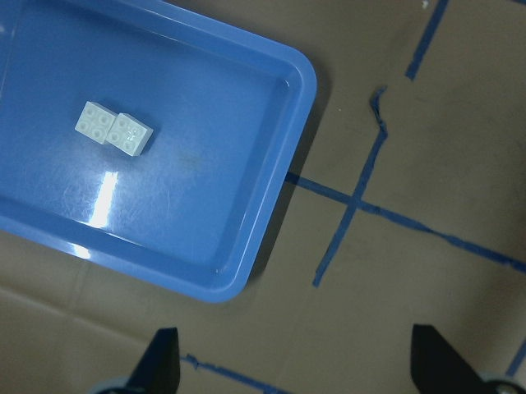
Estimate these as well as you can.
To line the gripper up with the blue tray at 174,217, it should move 11.1cm to the left and 0.7cm up.
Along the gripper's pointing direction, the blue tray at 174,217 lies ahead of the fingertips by 25.9cm.
